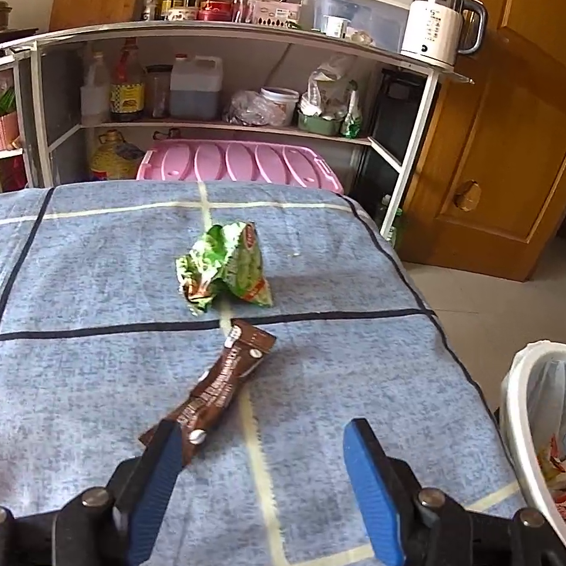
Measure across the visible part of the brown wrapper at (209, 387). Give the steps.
Actual span ≈ 2.2 cm
Opposite edges: (198, 380), (231, 402)
Span in the image = sqrt((231 - 198)^2 + (402 - 380)^2) = 40 px
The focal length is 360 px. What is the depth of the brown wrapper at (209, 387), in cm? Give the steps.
Distance = focal length * actual span / span in the image = 360 * 2.2 / 40 = 19.8 cm
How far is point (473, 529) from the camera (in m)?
0.07
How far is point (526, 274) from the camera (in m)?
1.33
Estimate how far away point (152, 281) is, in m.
0.26
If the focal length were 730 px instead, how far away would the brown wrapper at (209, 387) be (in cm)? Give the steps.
Distance = focal length * actual span / span in the image = 730 * 2.2 / 40 = 40.2 cm
